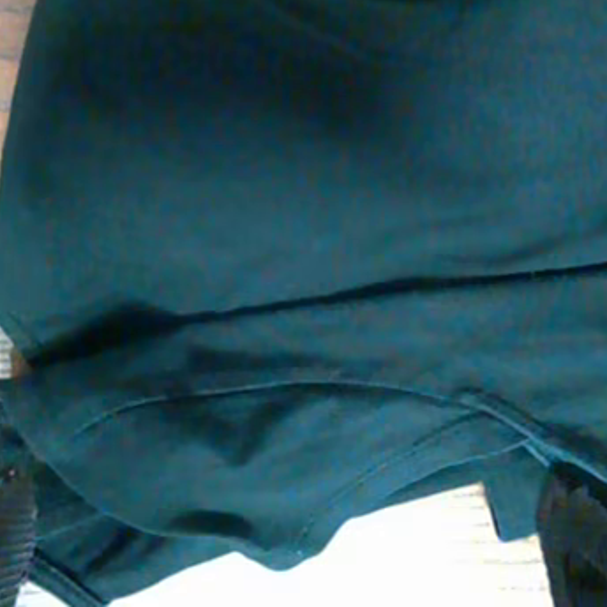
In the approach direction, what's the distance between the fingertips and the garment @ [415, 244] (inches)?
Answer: approx. 4.3 in
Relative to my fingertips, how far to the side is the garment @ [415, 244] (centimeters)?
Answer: right: 4.8 cm
